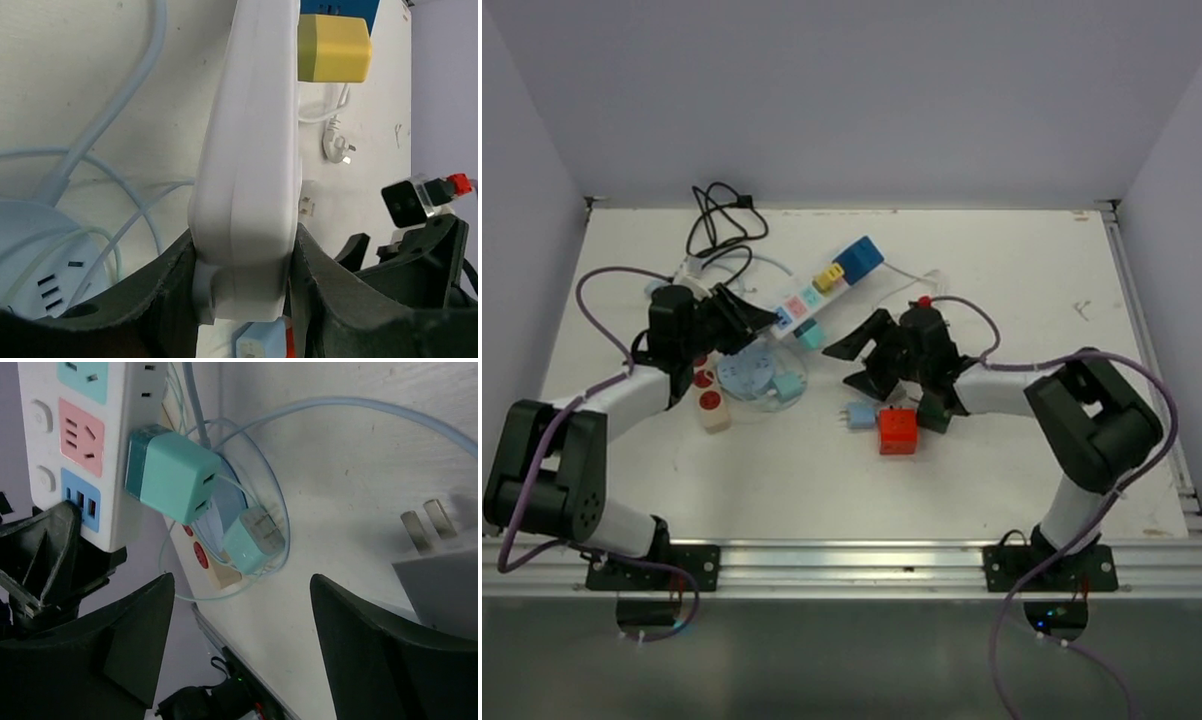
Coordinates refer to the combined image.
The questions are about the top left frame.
| real distance the surface at (x=370, y=317) to the yellow plug @ (x=333, y=48) (centimeters) | 17.8 |
| the surface at (x=370, y=317) depth estimate (centimeters) | 6.4 |
| depth of the surface at (x=108, y=85) (centimeters) | 22.9 |
| viewer distance to the yellow plug @ (x=333, y=48) (centimeters) | 20.9 |
| the surface at (x=122, y=272) observed depth (centimeters) | 24.0 |
| the strip @ (x=254, y=104) range from camera (centimeters) | 12.7 |
| the surface at (x=276, y=278) distance from lens (centimeters) | 11.6 |
| Distance (the strip @ (x=254, y=104), the surface at (x=276, y=278)) (centimeters) | 5.7 |
